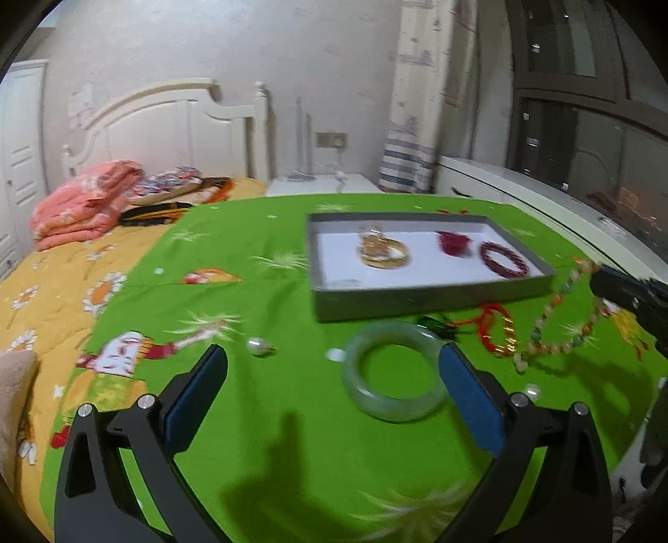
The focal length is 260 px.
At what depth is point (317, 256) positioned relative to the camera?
0.289 metres

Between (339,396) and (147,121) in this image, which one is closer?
(339,396)

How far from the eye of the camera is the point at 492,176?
632mm

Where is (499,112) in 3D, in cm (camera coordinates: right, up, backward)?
(76.4, 74.1, -81.9)

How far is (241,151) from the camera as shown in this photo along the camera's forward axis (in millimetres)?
1214

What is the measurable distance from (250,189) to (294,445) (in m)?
1.212

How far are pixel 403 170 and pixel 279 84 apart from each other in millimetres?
809

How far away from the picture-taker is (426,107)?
880 millimetres

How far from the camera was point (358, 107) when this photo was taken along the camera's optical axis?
3.960ft

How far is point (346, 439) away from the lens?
0.130 meters

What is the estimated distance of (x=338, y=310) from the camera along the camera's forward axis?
0.205 m

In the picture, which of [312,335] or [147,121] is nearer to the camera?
[312,335]

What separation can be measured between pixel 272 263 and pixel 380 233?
0.417 feet

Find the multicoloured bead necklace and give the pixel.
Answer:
(555, 322)

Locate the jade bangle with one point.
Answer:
[393, 372]

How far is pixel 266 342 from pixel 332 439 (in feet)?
0.282

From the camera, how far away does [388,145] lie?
111.7cm

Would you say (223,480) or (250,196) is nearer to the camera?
(223,480)

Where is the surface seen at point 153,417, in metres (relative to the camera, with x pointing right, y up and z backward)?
(-0.056, -0.045, -0.057)
